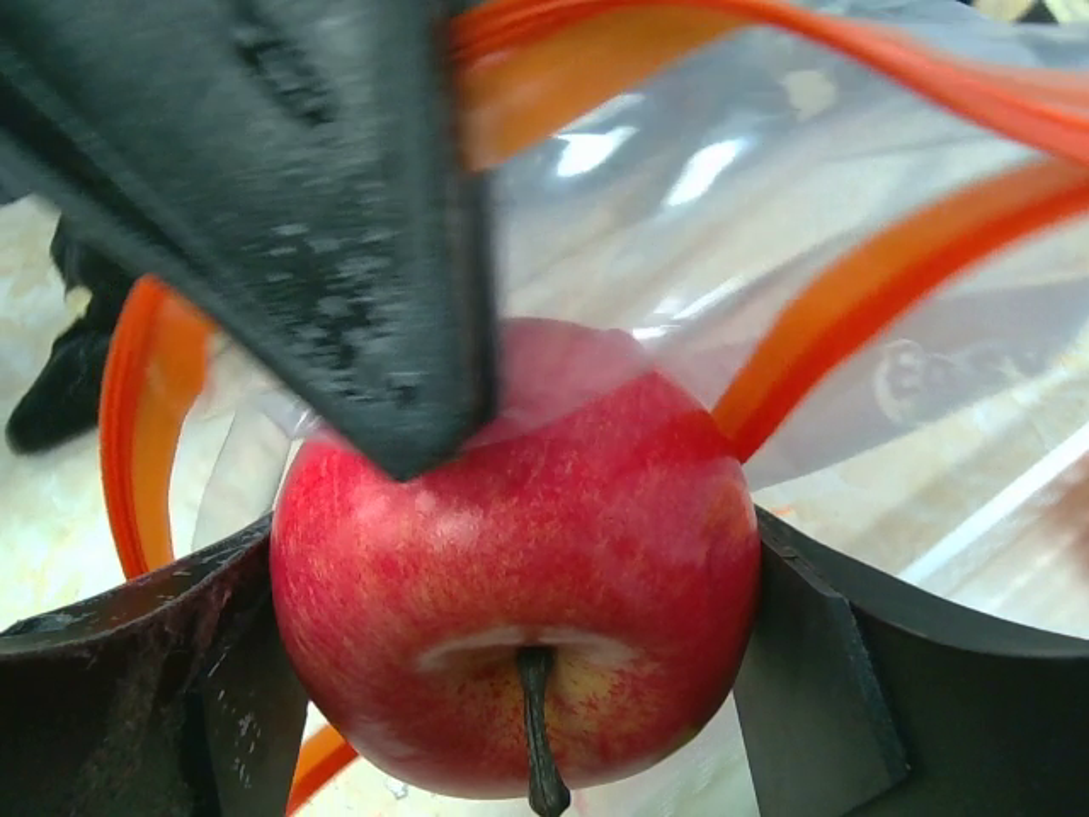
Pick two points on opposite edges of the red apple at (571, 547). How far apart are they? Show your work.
Real span ~ 6.9 cm
Edge pixels: (314, 701), (729, 454)
Span in pixels = sqrt((729 - 314)**2 + (701 - 454)**2) = 483 px
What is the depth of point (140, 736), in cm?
7.2
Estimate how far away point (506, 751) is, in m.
0.095
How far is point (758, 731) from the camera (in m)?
0.117
